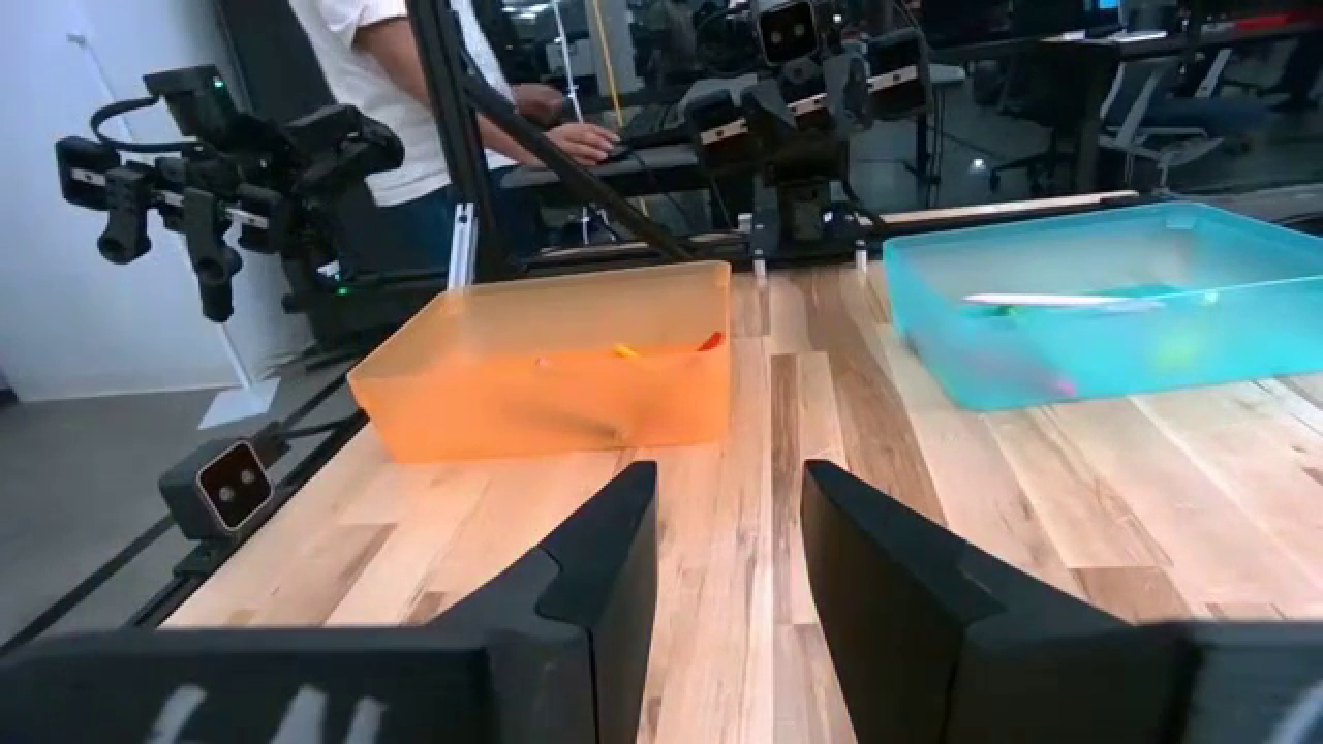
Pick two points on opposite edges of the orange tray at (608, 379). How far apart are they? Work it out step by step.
Actual size ≈ 24.6 cm
Opposite edges: (348, 377), (729, 350)
Size in the image = √((729 - 348)² + (377 - 350)²) = 382 px
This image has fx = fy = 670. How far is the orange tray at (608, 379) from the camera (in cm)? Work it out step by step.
Depth = focal length · actual size / size in the image = 670 · 24.6 / 382 = 43.1 cm
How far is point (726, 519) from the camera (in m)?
0.365
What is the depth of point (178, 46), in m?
2.634
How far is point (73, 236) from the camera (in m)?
2.856
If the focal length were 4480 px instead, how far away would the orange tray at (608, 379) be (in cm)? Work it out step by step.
Depth = focal length · actual size / size in the image = 4480 · 24.6 / 382 = 288.5 cm
